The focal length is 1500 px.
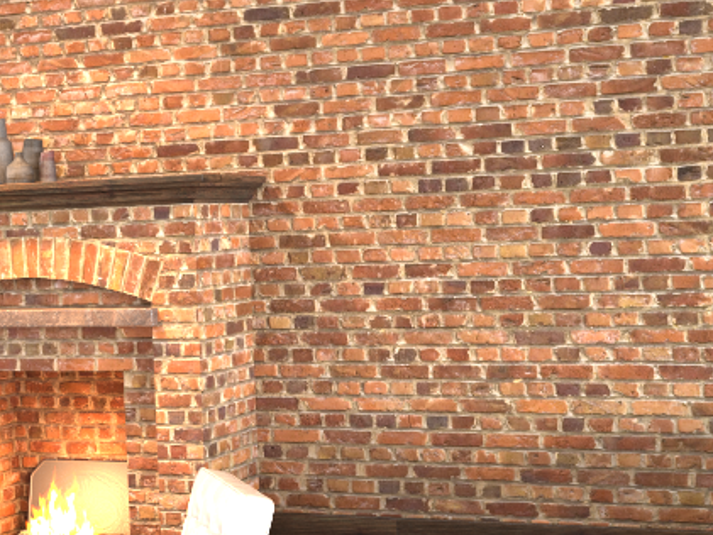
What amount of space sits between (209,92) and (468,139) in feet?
4.35

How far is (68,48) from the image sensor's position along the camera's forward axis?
7496 mm

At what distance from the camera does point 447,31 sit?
6749 millimetres

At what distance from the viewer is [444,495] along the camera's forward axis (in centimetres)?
684

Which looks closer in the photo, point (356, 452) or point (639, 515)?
point (639, 515)

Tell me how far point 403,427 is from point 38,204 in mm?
1978

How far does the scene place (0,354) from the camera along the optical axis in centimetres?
719

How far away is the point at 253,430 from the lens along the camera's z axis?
7152 millimetres

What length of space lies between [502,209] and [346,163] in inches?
30.7

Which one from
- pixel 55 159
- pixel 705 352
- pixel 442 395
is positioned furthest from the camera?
pixel 55 159

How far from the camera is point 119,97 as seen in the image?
24.3 ft

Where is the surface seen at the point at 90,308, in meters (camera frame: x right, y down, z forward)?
(-1.21, 0.19, 6.84)

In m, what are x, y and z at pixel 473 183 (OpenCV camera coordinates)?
(0.52, -0.37, 6.74)

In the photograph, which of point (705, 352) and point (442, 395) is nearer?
point (705, 352)

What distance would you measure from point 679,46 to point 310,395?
7.59 ft

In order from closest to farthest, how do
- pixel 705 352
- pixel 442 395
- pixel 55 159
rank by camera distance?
pixel 705 352 < pixel 442 395 < pixel 55 159

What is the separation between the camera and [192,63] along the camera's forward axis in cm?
724

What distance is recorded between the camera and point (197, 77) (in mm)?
7230

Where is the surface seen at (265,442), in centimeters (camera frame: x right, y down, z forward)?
(-44, 84, 717)

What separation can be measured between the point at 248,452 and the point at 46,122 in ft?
6.48

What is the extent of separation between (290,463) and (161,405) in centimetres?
74

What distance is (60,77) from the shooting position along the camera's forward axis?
752 cm

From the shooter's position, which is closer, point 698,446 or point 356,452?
point 698,446
